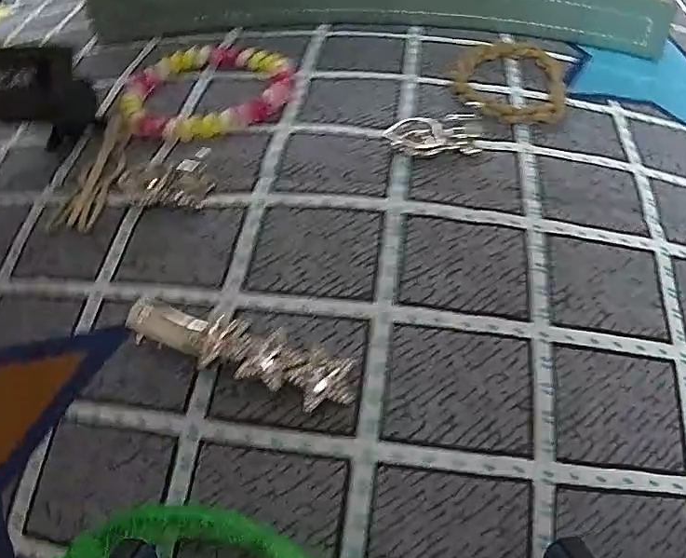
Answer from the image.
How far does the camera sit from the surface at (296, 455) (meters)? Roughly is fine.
The depth is 0.13 meters.

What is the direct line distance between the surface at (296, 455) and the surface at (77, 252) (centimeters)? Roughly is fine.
Approximately 10 centimeters.

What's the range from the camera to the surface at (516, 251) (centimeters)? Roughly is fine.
Somewhere near 16 centimeters.

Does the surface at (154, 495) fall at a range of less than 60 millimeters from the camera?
no

